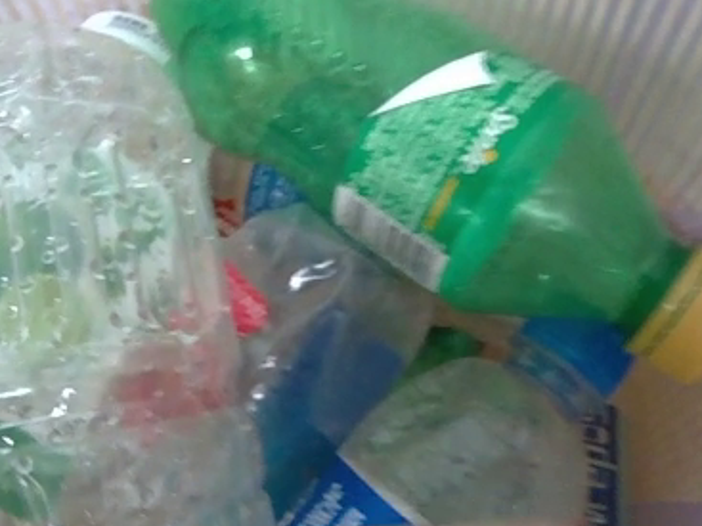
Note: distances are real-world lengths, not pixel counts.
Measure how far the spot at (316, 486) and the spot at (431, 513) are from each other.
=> 2.8 cm.
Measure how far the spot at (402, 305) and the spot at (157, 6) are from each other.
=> 9.9 cm.
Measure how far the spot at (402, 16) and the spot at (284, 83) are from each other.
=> 3.2 cm.
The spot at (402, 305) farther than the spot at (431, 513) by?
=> 2.8 cm.
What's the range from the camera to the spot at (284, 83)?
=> 18.5 cm.
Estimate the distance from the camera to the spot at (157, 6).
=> 20.2 cm.
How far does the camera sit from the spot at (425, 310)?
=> 19.6 cm.
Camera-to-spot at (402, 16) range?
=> 18.2 cm.
